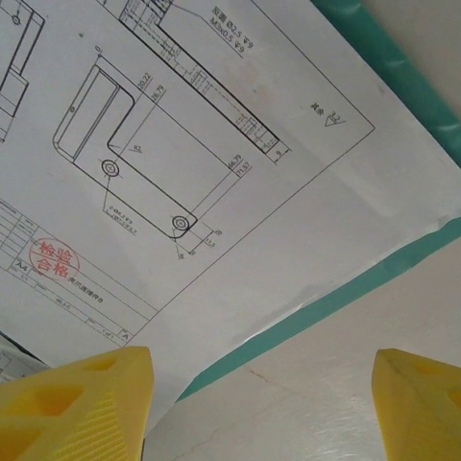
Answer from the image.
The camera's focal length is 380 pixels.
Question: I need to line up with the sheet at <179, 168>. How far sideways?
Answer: 3.3 centimetres left

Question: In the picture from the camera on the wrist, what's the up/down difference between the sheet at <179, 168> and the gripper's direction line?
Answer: 2.8 centimetres up

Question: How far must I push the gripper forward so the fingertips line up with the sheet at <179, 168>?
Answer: 7.3 centimetres

